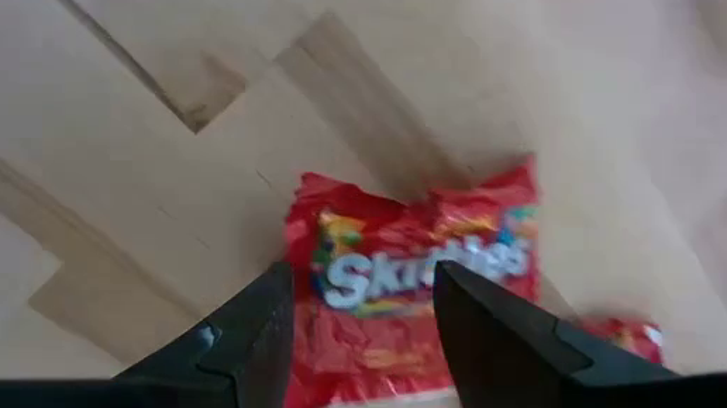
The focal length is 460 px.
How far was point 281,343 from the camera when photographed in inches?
3.32

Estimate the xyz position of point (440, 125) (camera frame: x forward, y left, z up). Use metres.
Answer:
(0.126, -0.020, 0.021)

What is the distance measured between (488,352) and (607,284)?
0.301 ft

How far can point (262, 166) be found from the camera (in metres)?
0.116

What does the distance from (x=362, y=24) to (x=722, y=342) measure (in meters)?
0.170

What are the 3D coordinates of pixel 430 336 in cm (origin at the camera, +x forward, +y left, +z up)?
(11.9, -1.7, -3.4)

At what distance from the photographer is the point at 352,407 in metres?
0.139

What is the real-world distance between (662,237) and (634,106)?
4.5 centimetres

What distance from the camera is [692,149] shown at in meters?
0.150

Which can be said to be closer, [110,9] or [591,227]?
[110,9]

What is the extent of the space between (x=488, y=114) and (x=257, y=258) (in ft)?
0.243

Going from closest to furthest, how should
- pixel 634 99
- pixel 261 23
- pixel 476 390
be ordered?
pixel 476 390 → pixel 261 23 → pixel 634 99

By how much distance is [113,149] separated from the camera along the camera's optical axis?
0.106 metres

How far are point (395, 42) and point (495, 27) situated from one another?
0.028 meters

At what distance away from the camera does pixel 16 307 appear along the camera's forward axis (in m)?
0.107

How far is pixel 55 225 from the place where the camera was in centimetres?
10.6

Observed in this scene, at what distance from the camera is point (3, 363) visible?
0.358 ft

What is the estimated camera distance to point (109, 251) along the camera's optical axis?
0.110 meters

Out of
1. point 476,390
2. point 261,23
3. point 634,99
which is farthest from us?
point 634,99

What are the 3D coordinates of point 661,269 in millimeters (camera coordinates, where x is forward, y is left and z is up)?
(158, -98, -22)

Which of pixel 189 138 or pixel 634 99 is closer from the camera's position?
pixel 189 138

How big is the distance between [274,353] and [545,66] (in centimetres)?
10.6
